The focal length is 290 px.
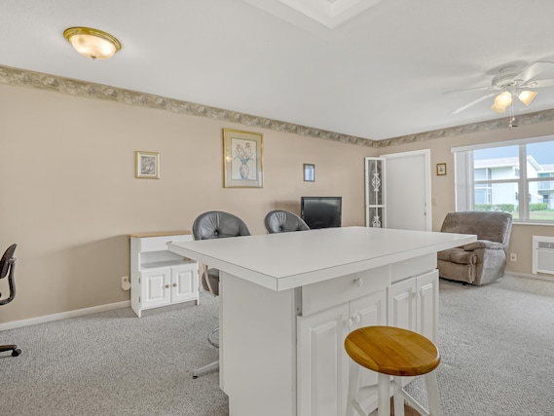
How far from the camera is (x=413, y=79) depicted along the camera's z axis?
120 inches

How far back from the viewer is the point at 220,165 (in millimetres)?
3995

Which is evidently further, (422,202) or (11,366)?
(422,202)

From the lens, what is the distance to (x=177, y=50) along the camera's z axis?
2402mm

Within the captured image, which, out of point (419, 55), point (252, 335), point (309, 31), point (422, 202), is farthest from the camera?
point (422, 202)

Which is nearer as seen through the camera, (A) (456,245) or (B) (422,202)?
(A) (456,245)

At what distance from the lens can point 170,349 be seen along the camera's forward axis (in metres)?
2.28

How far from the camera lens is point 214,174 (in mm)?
3938

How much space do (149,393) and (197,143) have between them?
2.86m

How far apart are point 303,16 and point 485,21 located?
51.3 inches

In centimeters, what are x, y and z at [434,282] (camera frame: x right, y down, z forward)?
(104, 49, 192)

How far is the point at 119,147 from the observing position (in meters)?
3.22

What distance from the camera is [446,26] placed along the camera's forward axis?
6.97 ft

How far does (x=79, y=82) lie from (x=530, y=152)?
618 cm

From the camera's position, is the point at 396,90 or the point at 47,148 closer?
the point at 47,148

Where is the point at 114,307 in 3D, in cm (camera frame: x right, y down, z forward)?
(-182, 111, 320)

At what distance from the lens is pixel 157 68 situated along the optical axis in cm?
275

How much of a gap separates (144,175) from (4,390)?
2.20 metres

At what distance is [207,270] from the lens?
211 centimetres

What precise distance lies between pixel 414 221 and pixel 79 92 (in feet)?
18.9

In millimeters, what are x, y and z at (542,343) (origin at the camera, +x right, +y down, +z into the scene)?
(2142, 1091, 2369)

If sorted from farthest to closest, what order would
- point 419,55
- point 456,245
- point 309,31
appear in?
point 419,55 > point 309,31 > point 456,245

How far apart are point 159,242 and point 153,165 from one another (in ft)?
3.13
